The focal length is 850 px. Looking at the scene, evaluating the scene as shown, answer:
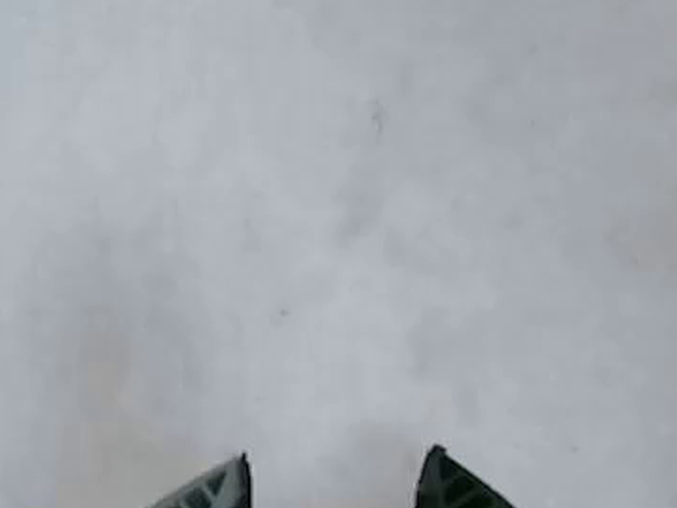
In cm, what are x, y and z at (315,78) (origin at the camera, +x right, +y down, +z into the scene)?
(-0.4, -3.3, 16.7)

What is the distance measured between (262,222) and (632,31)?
0.231ft

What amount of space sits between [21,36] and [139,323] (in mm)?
80

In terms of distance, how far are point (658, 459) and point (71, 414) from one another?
106mm

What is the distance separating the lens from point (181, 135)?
174 millimetres

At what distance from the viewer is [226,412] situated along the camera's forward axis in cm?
15.1

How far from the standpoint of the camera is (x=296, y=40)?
17.1 centimetres

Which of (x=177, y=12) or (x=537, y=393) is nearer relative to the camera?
(x=537, y=393)

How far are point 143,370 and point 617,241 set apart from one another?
0.087 metres

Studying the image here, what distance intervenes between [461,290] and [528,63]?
4.1 centimetres

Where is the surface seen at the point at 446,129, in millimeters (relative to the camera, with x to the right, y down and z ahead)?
(19, -22, 153)

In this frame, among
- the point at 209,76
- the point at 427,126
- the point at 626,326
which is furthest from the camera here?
the point at 209,76

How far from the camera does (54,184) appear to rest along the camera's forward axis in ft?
0.598

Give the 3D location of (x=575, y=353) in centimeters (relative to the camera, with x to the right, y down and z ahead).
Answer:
(3.7, 1.5, 13.3)

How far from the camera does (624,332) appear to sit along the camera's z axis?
0.132 meters

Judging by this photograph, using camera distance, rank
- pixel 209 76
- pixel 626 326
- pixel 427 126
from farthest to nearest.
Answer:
1. pixel 209 76
2. pixel 427 126
3. pixel 626 326

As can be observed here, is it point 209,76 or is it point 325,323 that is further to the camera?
point 209,76

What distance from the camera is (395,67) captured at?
0.161 m

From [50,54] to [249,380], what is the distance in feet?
0.306

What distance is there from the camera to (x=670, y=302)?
0.131m

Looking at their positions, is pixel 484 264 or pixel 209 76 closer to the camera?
pixel 484 264

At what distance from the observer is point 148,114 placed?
179 millimetres

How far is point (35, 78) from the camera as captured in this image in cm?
19.4
